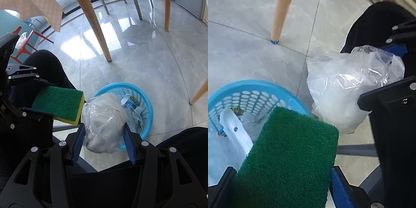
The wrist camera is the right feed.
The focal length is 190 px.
Operator: Identify the one closer to the camera: the surface at 279,75 or the surface at 283,202.
Robot: The surface at 283,202
Operator: What's the distance from my viewpoint to the surface at 328,43? A rough figure will do.
Robot: 882 mm
Operator: depth check: the surface at 407,96 vs the surface at 359,136, which is farther
Robot: The surface at 359,136
Operator: From where this photo was taken, how far away is the surface at 337,46? A rough figure will do.
Robot: 905 mm
Operator: Camera-to-surface at 317,178 range? A rough figure will do.
Robot: 109 mm
Operator: How far are the surface at 283,202 and the surface at 279,75 from each other? A rough figure will do.
Robot: 653 mm
